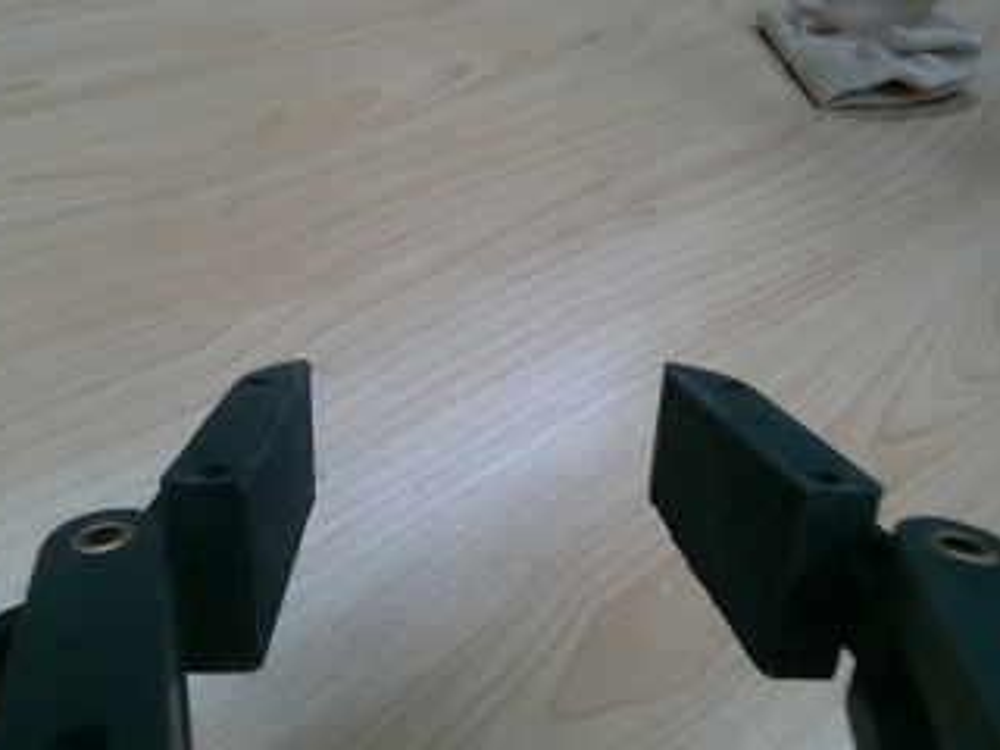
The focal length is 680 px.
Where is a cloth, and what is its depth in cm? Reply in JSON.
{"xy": [873, 48], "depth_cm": 33.2}
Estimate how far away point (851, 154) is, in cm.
28.9
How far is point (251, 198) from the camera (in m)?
0.232
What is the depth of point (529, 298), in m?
0.215
